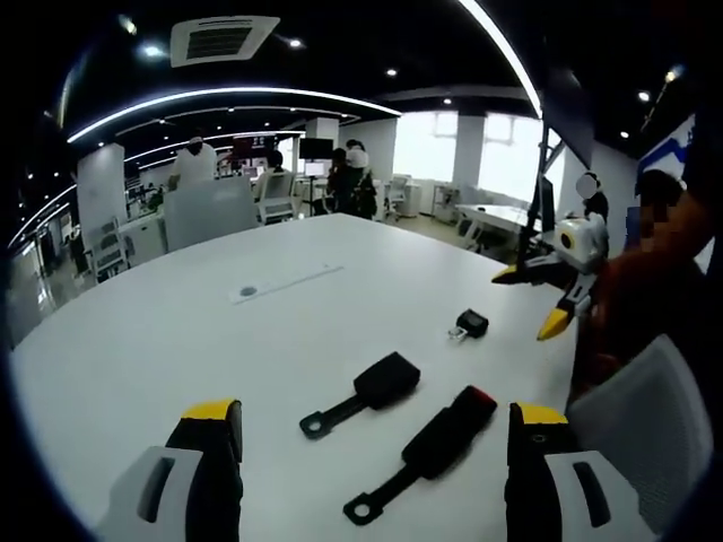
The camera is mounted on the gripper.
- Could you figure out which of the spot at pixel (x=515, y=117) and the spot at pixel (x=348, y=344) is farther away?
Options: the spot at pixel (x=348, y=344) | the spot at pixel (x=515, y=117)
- the spot at pixel (x=515, y=117)
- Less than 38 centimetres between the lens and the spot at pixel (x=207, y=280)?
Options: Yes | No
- No
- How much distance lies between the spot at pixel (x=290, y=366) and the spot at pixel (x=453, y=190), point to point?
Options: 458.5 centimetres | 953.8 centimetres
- 458.5 centimetres
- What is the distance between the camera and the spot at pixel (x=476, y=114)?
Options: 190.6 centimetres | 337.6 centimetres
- 337.6 centimetres
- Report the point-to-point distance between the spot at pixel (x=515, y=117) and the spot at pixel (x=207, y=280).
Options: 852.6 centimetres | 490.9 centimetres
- 490.9 centimetres
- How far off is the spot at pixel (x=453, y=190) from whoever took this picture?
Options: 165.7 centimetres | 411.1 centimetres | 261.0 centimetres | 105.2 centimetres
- 411.1 centimetres
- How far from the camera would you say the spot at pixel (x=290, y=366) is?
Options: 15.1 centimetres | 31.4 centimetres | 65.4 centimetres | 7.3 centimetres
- 31.4 centimetres
